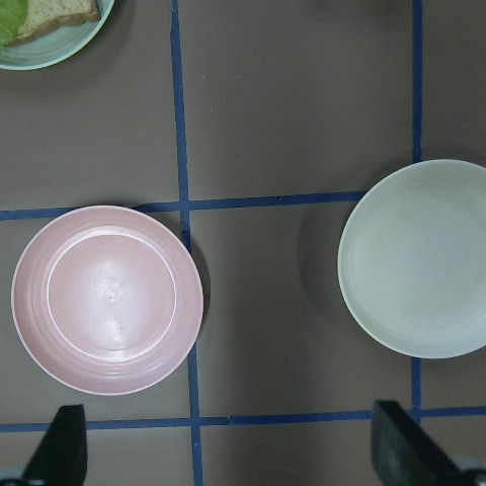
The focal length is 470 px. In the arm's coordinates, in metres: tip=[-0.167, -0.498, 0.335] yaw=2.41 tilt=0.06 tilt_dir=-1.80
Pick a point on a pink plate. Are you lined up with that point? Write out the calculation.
Pink plate: at (106, 291)
Spot straight below the gripper: (212, 278)
Error right in the picture ≈ -0.115 m
Error up in the picture ≈ -0.012 m
Picture right, in the arm's axes = (cos(yaw), sin(yaw)) = (cos(2.41), sin(2.41)) = (-0.744, 0.668)
Picture up, in the arm's axes = (-sin(yaw), cos(yaw)) = (-0.668, -0.744)
Move = error right × picture right + error up × picture up = -0.115 × (-0.744, 0.668) + (-0.012) × (-0.668, -0.744) = (0.094, -0.068) m
Target = tip + move = (-0.167, -0.498) + (0.094, -0.068) = (-0.073, -0.566) m
Distance to move = √(0.094² + (-0.068)²) = 0.116 m
Lined up (within 0.02 m)? 0.116 ≥ 0.02, so no
